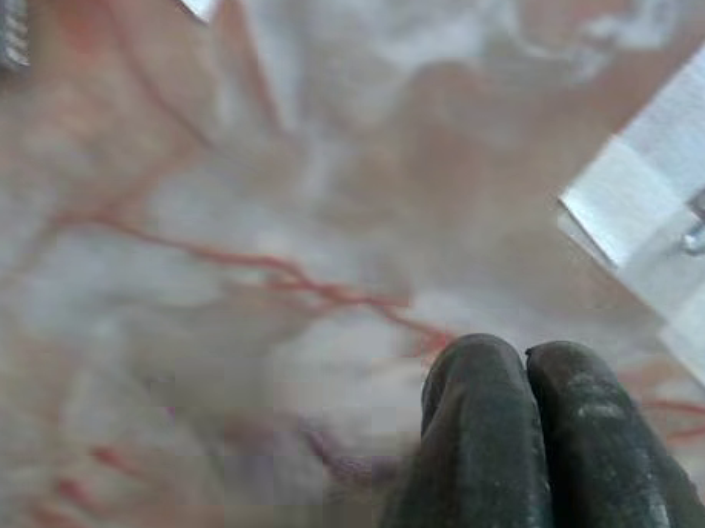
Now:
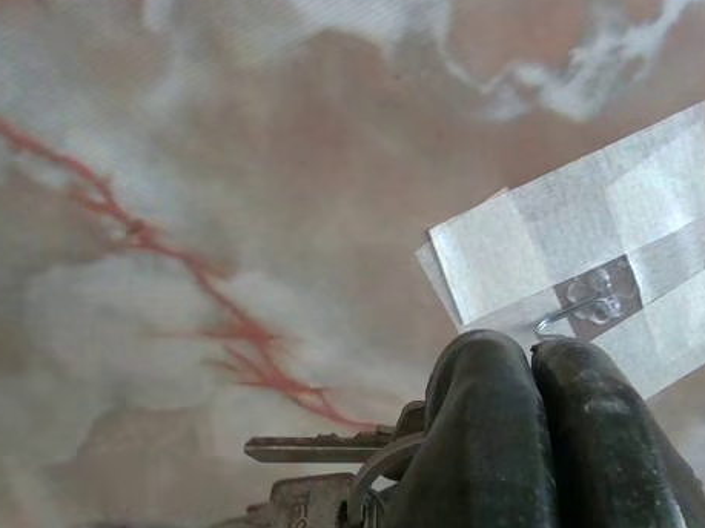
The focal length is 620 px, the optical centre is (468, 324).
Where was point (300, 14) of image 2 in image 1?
[395, 65]
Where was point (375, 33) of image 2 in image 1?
[460, 51]
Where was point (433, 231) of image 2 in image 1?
[564, 196]
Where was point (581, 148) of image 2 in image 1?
[669, 69]
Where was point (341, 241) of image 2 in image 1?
[490, 237]
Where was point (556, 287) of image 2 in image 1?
[689, 203]
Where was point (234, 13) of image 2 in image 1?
[344, 86]
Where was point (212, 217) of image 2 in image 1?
[382, 259]
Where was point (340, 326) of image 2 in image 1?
[512, 309]
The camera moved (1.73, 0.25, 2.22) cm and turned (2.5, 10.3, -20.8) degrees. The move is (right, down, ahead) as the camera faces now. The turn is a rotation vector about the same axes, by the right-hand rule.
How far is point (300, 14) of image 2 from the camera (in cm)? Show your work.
In image 1: (395, 65)
Lens distortion: small
Corrected for the turn = (395, 65) rotated by (-2.5, -10.3, 20.8) degrees = (378, 61)
Disparity in x = 378 - 300 = 78 px
Pixels from centre = 378 - 468 = -90 px
Depth = (focal length × move right - pixels from centre × move ahead) / disparity = (620 × 1.73 - (-90) × 2.22) / 78 = (1072.6 - (-199.8)) / 78 = 1272.4 / 78 = 16.3 cm
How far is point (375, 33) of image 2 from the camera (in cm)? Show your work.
In image 1: (460, 51)
Lens distortion: small
Corrected for the turn = (460, 51) rotated by (-2.5, -10.3, 20.8) degrees = (443, 76)
Disparity in x = 443 - 375 = 68 px
Pixels from centre = 443 - 468 = -25 px
Depth = (focal length × move right - pixels from centre × move ahead) / disparity = (620 × 1.73 - (-25) × 2.22) / 68 = (1072.6 - (-55.5)) / 68 = 1128.1 / 68 = 16.6 cm
